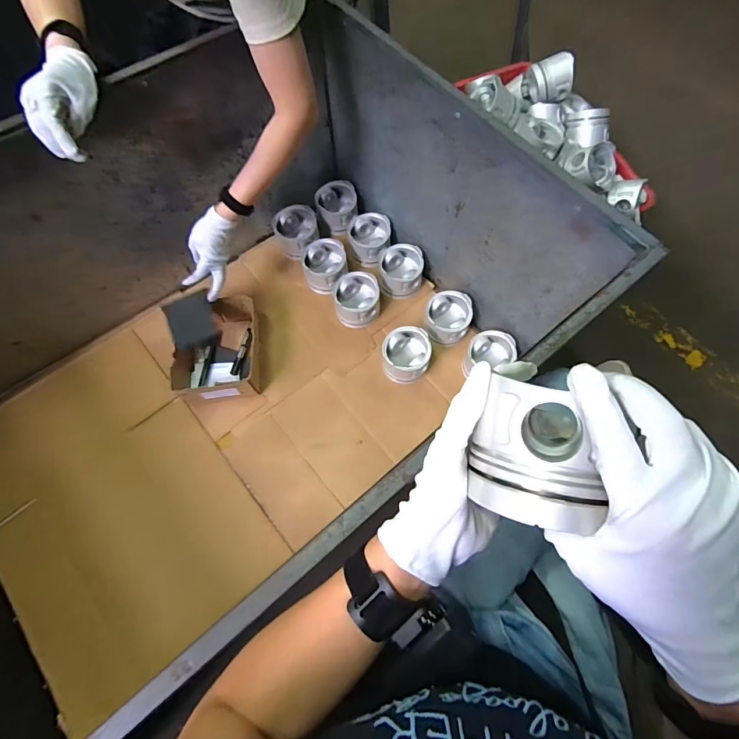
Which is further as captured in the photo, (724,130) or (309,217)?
(724,130)

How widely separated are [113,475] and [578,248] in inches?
36.88

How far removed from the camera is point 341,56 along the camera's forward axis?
749mm

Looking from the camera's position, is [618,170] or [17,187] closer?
[17,187]

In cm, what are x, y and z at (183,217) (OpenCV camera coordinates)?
(-38.5, -31.8, 89.4)

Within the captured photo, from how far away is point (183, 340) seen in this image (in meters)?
0.884

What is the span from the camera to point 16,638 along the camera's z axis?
0.768m

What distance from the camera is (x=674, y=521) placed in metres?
0.203

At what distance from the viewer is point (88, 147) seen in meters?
0.679

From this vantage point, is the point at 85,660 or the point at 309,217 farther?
the point at 309,217

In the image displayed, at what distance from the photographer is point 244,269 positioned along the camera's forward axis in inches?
41.32

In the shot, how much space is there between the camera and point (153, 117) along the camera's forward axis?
0.704 meters

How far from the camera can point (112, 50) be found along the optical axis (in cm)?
73.6

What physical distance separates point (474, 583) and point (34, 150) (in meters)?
0.831

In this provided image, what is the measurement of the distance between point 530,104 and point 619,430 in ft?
3.763

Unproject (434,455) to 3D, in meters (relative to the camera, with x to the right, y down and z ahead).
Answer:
(0.046, 0.059, 0.290)

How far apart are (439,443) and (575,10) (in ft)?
8.467

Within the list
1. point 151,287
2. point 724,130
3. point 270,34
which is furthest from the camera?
point 724,130

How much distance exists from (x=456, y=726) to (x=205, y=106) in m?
0.890

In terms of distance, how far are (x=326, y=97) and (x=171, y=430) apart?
2.517 feet

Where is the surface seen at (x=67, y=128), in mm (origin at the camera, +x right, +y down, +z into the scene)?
(-405, -326, 582)

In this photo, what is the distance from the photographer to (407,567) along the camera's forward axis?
0.287 meters

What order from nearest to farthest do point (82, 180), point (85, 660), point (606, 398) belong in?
point (606, 398) → point (82, 180) → point (85, 660)
